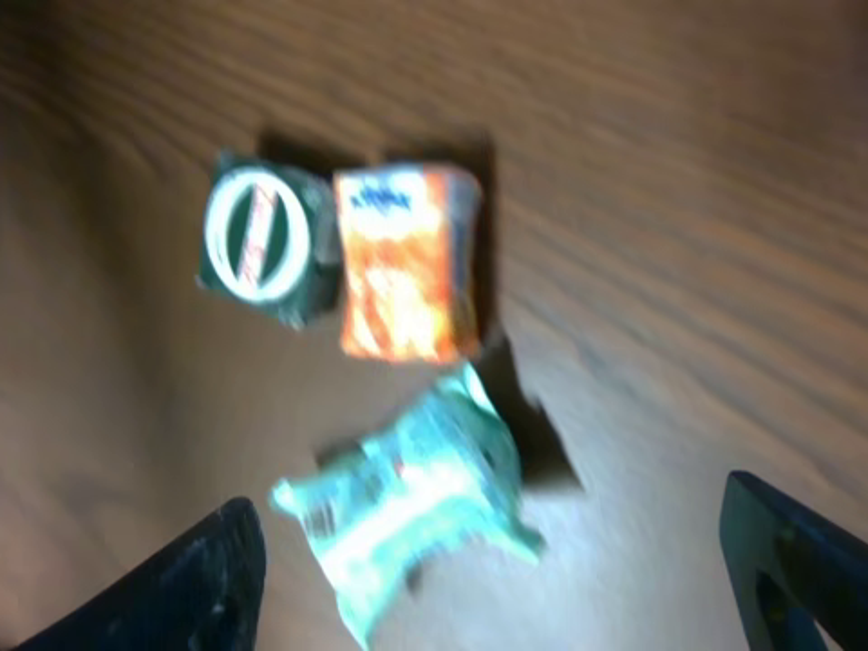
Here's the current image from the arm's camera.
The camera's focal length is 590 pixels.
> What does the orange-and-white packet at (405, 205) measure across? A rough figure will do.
50 mm
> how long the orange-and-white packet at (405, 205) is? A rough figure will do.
76 mm
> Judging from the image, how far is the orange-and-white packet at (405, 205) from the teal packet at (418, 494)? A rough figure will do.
111 mm
